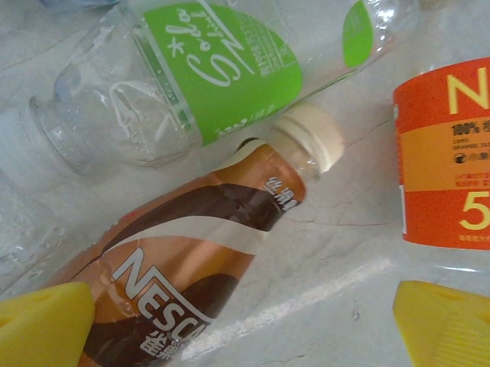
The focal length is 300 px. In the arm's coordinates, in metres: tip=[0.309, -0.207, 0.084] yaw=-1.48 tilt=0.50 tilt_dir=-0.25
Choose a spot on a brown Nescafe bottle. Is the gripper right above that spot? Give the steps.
Brown Nescafe bottle: pixel (192, 252)
Spot straight below the gripper: (233, 279)
Gap right in the picture ~ -0.015 m
Gap up in the picture ~ 0.012 m
Picture right, in the arm's axes = (cos(yaw), sin(yaw)) = (cos(-1.48), sin(-1.48)) = (0.091, -0.996)
Picture up, in the arm's axes = (-sin(yaw), cos(yaw)) = (0.996, 0.091)
Move = gap right * picture right + gap up * picture up = -0.015 * (0.091, -0.996) + 0.012 * (0.996, 0.091) = (0.011, 0.016) m
Goal = tip + move = (0.309, -0.207) + (0.011, 0.016) = (0.320, -0.191) m
Distance to move = sqrt(0.011**2 + 0.016**2) = 0.019 m
Lined up (within 0.02 m)? 0.019 < 0.02, so yes
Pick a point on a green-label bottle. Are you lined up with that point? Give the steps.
Green-label bottle: pixel (215, 69)
Spot straight below the gripper: (233, 279)
Gap right in the picture ~ -0.007 m
Gap up in the picture ~ 0.073 m
Picture right, in the arm's axes = (cos(yaw), sin(yaw)) = (cos(-1.48), sin(-1.48)) = (0.091, -0.996)
Picture up, in the arm's axes = (-sin(yaw), cos(yaw)) = (0.996, 0.091)
Move = gap right * picture right + gap up * picture up = -0.007 * (0.091, -0.996) + 0.073 * (0.996, 0.091) = (0.072, 0.014) m
Goal = tip + move = (0.309, -0.207) + (0.072, 0.014) = (0.381, -0.193) m
Distance to move = sqrt(0.072**2 + 0.014**2) = 0.073 m
Lined up (within 0.02 m)? 0.073 >= 0.02, so no
